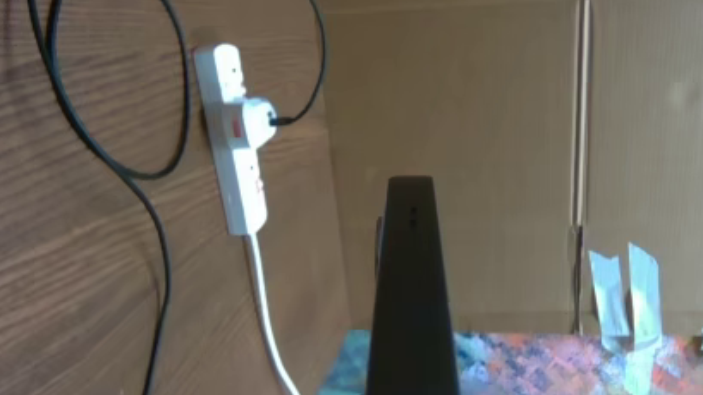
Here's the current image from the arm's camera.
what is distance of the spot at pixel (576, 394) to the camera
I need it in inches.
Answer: About 41.0 inches.
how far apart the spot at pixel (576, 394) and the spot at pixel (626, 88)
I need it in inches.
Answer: About 23.4 inches.
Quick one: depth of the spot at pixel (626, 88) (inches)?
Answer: About 34.1 inches.
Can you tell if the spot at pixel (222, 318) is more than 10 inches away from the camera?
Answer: Yes.
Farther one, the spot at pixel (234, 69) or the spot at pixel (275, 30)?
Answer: The spot at pixel (275, 30).
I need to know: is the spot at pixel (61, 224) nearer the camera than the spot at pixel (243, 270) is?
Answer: Yes.
